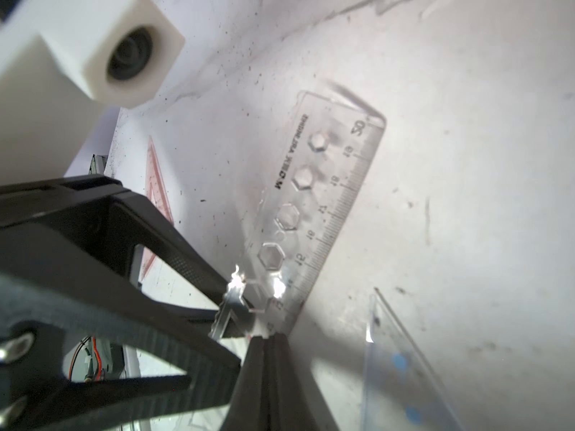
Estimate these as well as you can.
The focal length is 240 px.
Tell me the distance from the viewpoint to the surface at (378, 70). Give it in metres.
The camera is 0.084 m from the surface at (378, 70).
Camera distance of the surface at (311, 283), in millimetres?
94 mm.
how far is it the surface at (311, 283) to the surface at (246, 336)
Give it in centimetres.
Looks like 4.4 cm.
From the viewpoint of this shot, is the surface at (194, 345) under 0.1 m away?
yes
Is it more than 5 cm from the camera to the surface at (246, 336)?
yes
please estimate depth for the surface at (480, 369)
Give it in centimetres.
The camera is 6.2 cm from the surface at (480, 369).
